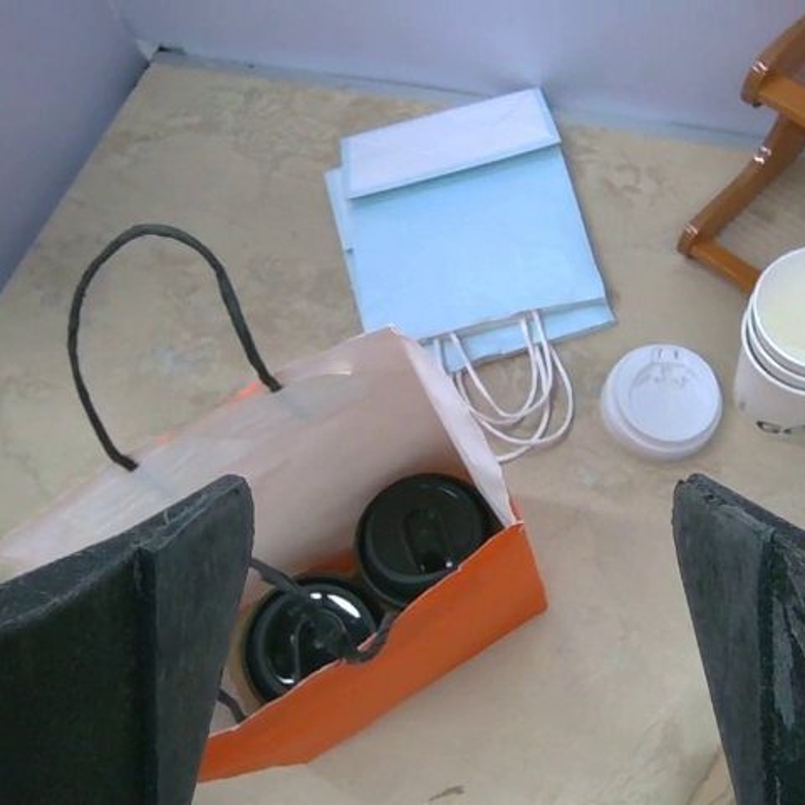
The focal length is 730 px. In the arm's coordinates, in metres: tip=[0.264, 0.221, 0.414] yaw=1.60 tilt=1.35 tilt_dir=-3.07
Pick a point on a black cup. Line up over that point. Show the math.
Black cup: pixel (285, 653)
Going straight down, the gripper lands at: (559, 684)
Offset right in the picture ≈ -0.153 m
Offset up in the picture ≈ 0.007 m
Picture right, in the arm's axes = (cos(yaw), sin(yaw)) = (cos(1.60), sin(1.60)) = (-0.029, 1.000)
Picture up, in the arm's axes = (-sin(yaw), cos(yaw)) = (-1.000, -0.029)
Move = offset right * picture right + offset up * picture up = -0.153 * (-0.029, 1.000) + 0.007 * (-1.000, -0.029) = (-0.003, -0.153) m
Target = tip + move = (0.264, 0.221) + (-0.003, -0.153) = (0.261, 0.068) m
Distance to move = sqrt((-0.003)^2 + (-0.153)^2) = 0.153 m
Lined up to begin with (within 0.02 m)? 0.153 >= 0.02, so no
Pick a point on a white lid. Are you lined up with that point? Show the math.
White lid: pixel (661, 401)
Going straight down, the gripper lands at: (559, 684)
Offset right in the picture ≈ 0.089 m
Offset up in the picture ≈ 0.196 m
Picture right, in the arm's axes = (cos(yaw), sin(yaw)) = (cos(1.60), sin(1.60)) = (-0.029, 1.000)
Picture up, in the arm's axes = (-sin(yaw), cos(yaw)) = (-1.000, -0.029)
Move = offset right * picture right + offset up * picture up = 0.089 * (-0.029, 1.000) + 0.196 * (-1.000, -0.029) = (-0.199, 0.083) m
Target = tip + move = (0.264, 0.221) + (-0.199, 0.083) = (0.065, 0.304) m
Distance to move = sqrt((-0.199)^2 + 0.083^2) = 0.216 m
Lined up (within 0.02 m)? 0.216 >= 0.02, so no
